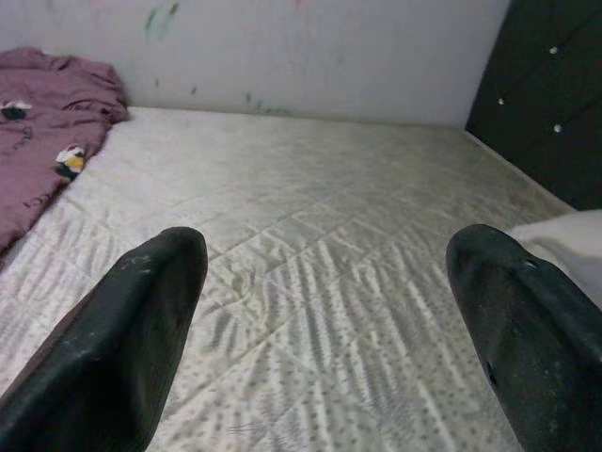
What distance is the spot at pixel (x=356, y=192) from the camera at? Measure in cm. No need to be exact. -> From the lens, the spot at pixel (x=356, y=192) is about 94 cm away.
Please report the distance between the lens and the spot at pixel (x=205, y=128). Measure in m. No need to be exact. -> From where the picture was taken, the spot at pixel (x=205, y=128) is about 1.17 m away.
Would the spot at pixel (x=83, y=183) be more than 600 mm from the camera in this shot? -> Yes
